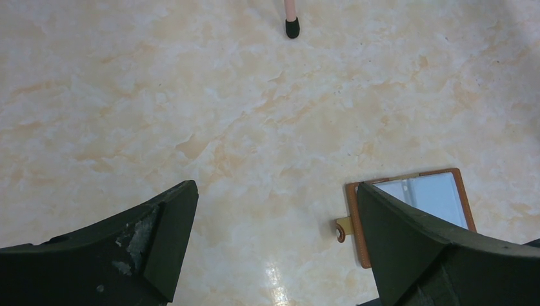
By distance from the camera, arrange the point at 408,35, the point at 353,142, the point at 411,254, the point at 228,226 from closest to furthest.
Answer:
1. the point at 411,254
2. the point at 228,226
3. the point at 353,142
4. the point at 408,35

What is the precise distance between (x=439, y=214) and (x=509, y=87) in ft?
0.75

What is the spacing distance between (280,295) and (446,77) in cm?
37.8

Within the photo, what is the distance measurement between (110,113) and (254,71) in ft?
0.65

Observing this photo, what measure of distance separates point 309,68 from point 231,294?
0.31m

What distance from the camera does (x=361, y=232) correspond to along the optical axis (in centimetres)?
33.8

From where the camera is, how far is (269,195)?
351 mm

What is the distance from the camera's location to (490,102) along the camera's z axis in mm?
393

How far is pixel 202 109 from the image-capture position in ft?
1.21

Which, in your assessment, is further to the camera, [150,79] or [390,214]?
[150,79]

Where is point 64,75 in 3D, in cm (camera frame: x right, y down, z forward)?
(-27.2, -10.3, 37.0)

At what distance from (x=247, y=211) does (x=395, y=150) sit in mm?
213

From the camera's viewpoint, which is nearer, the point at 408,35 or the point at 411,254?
the point at 411,254

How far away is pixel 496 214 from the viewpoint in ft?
1.18

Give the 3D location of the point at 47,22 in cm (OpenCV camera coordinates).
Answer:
(-30.5, -17.9, 38.4)

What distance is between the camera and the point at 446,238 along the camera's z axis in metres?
0.07

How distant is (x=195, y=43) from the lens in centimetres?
38.9

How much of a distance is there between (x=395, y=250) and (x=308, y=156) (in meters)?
0.27

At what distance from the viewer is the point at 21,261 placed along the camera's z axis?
4.9cm

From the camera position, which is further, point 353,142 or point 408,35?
point 408,35

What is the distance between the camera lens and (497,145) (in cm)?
38.0

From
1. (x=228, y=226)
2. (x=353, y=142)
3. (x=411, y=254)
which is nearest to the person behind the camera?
(x=411, y=254)

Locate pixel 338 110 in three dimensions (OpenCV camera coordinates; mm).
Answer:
(93, -59, 379)
